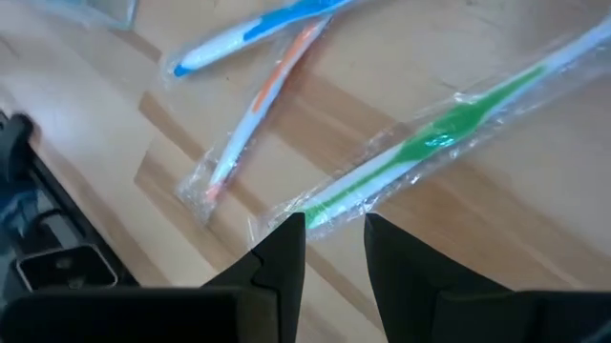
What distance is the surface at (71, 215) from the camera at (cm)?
24.7 cm
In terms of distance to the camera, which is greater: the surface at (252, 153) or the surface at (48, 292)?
The surface at (252, 153)
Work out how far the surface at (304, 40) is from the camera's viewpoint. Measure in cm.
15.7 cm
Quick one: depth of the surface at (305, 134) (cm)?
15.8 cm
